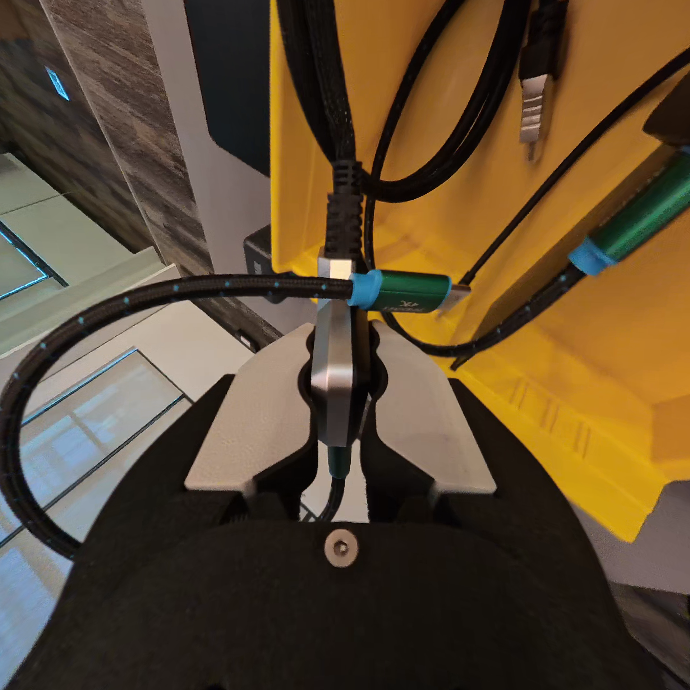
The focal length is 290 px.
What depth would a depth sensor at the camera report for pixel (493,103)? approx. 149 mm
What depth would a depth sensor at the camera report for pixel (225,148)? approx. 308 mm
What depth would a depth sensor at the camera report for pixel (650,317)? approx. 177 mm
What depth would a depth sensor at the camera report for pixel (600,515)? approx. 170 mm
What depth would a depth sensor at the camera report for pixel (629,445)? approx. 190 mm
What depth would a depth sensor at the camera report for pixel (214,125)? approx. 297 mm
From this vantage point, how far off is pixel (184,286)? approx. 84 mm
